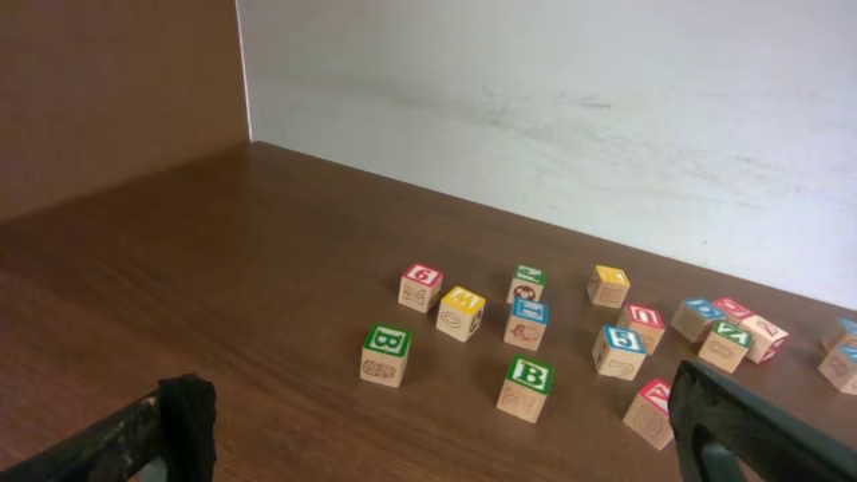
[request] check: width of the block near column 528, row 382 < 1 centimetre? Return a boolean.
[reply] False
